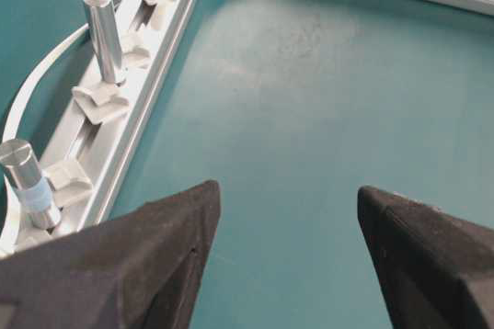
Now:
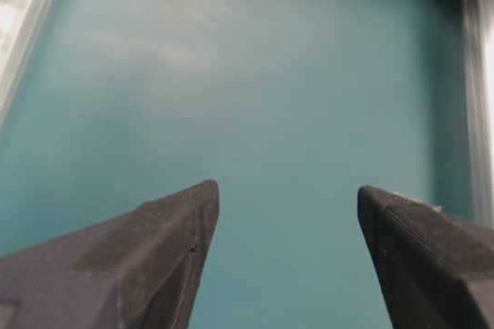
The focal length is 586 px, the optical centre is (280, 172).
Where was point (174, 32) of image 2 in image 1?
[297, 66]
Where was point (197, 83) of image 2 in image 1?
[317, 116]
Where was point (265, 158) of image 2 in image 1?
hidden
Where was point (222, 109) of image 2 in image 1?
[340, 144]
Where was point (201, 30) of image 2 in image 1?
[321, 67]
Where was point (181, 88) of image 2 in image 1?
[302, 120]
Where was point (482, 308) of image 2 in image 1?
on the gripper
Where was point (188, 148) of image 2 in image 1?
[307, 177]
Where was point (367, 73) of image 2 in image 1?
[479, 123]
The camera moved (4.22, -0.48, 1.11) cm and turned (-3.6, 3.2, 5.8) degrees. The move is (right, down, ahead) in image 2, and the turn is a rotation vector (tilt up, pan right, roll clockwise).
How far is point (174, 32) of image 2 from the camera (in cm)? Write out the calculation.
Same point in image 1: (297, 66)
Lens distortion: small
Without the rotation = (297, 66) rotated by (3.6, -3.2, -5.8) degrees = (251, 28)
Parallax in x = 251 - 174 = 77 px
Pixels from centre = 251 - 280 = -29 px
Depth = (focal length × move right - pixels from centre × move ahead) / parallax = (586 × 4.22 - (-29) × 1.11) / 77 = (2472.92 - (-32.19)) / 77 = 2505.11 / 77 = 32.5 cm
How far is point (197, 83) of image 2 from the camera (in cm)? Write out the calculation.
Same point in image 1: (317, 116)
Lens distortion: small
Without the rotation = (317, 116) rotated by (3.6, -3.2, -5.8) degrees = (277, 77)
Parallax in x = 277 - 197 = 80 px
Pixels from centre = 277 - 280 = -3 px
Depth = (focal length × move right - pixels from centre × move ahead) / parallax = (586 × 4.22 - (-3) × 1.11) / 80 = (2472.92 - (-3.33)) / 80 = 2476.25 / 80 = 31.0 cm
